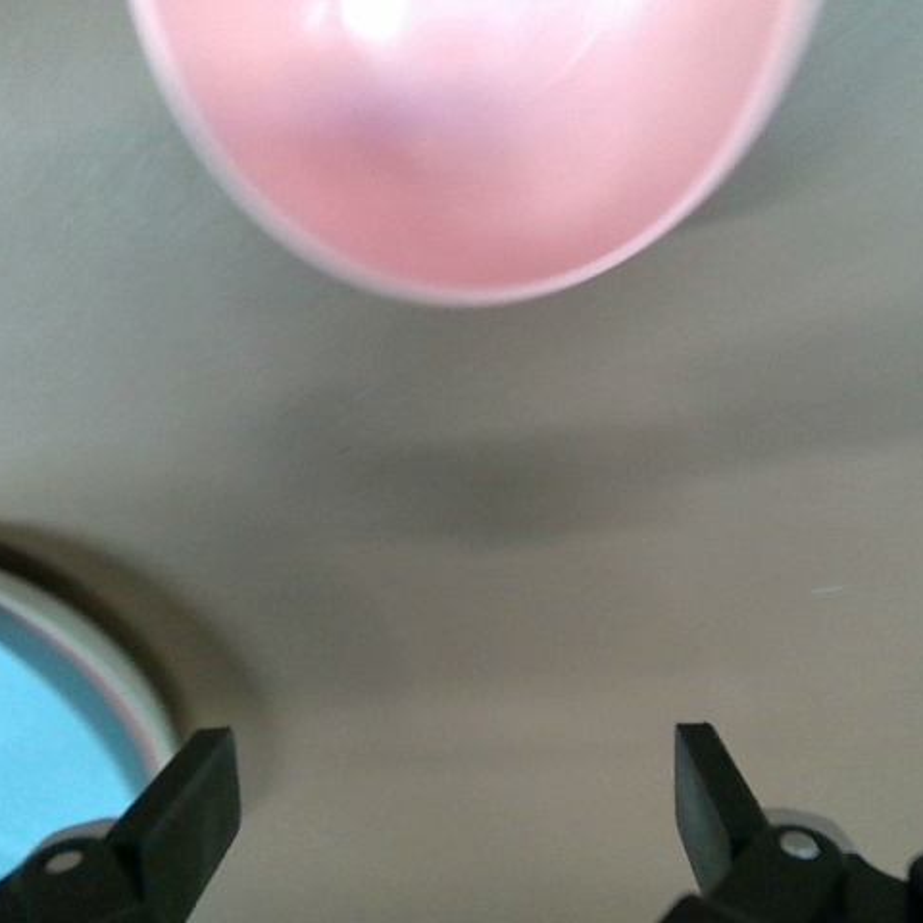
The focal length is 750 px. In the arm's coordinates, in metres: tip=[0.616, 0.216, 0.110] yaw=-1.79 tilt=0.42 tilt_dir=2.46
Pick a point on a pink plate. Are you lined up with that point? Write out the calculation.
Pink plate: pixel (454, 152)
Where the gripper would land: (537, 480)
Offset right in the image: about -0.021 m
Offset up in the image: about 0.110 m
Image right, in the arm's axes = (cos(yaw), sin(yaw)) = (cos(-1.79), sin(-1.79)) = (-0.217, -0.976)
Image up, in the arm's axes = (-sin(yaw), cos(yaw)) = (0.976, -0.217)
Move = offset right * image right + offset up * image up = -0.021 * (-0.217, -0.976) + 0.110 * (0.976, -0.217) = (0.112, -0.003) m
New position = tip + move = (0.616, 0.216) + (0.112, -0.003) = (0.728, 0.213) m
Distance to move = sqrt(0.112^2 + (-0.003)^2) = 0.112 m
Lined up (within 0.02 m)? 0.112 >= 0.02, so no
